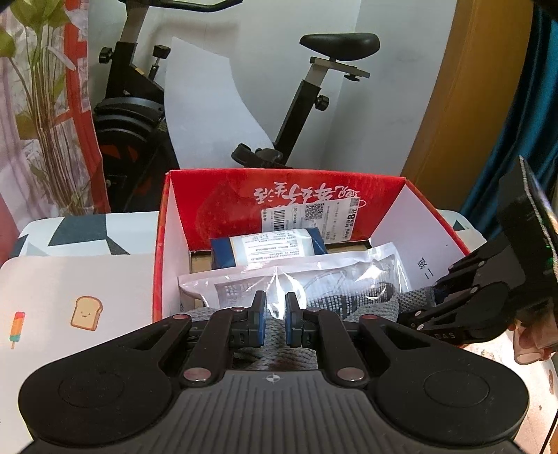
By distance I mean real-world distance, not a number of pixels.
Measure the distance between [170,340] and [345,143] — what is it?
1071mm

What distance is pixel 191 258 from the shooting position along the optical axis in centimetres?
31.7

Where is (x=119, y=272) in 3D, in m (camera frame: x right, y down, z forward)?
(-0.196, 0.048, 0.286)

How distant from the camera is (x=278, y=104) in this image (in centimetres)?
97.0

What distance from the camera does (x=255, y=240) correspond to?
0.285m

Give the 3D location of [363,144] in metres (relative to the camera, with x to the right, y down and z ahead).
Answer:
(0.328, -0.332, 0.880)

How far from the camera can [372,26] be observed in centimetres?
68.9

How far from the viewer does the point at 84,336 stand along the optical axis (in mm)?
216

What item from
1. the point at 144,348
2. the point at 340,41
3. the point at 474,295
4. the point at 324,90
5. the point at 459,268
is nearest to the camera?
the point at 144,348

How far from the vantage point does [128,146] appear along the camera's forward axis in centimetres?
68.7

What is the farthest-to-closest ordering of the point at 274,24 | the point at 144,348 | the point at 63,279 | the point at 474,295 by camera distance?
the point at 274,24 → the point at 63,279 → the point at 474,295 → the point at 144,348

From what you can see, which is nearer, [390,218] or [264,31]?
[390,218]

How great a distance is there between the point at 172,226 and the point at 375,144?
0.792 metres

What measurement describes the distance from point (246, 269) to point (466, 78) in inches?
26.74

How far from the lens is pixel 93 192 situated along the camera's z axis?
0.572 m

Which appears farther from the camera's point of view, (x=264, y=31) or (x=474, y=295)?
(x=264, y=31)

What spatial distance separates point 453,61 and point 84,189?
96.1 centimetres

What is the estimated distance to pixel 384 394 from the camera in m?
0.047

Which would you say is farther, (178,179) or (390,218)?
(390,218)

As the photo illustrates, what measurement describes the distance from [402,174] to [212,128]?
576mm

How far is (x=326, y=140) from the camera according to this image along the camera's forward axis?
1.147 m

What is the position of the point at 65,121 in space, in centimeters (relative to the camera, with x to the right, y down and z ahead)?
(-45.2, -24.5, 38.9)

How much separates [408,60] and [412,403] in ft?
2.796
